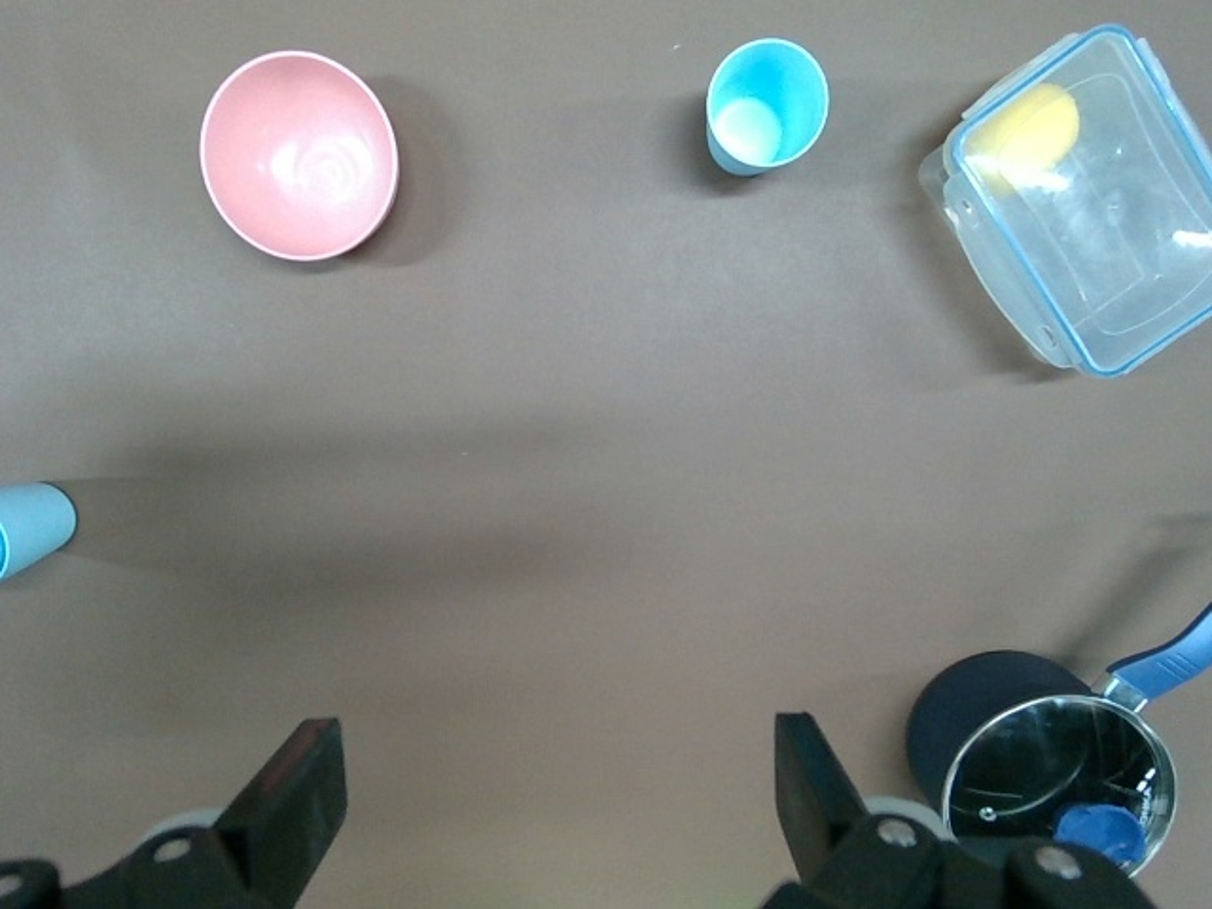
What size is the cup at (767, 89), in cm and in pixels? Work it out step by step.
Physical span ≈ 8.6 cm
Endpoints: (767, 38), (767, 169)
Span in pixels = 169 - 38 = 131 px
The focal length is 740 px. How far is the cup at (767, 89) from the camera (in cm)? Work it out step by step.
Depth = focal length × physical span / span in pixels = 740 × 8.6 / 131 = 48.6 cm
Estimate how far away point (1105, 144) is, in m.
0.481
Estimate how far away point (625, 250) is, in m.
0.554
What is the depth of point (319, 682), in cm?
61.9
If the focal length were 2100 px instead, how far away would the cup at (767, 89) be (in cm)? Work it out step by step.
Depth = focal length × physical span / span in pixels = 2100 × 8.6 / 131 = 137.9 cm
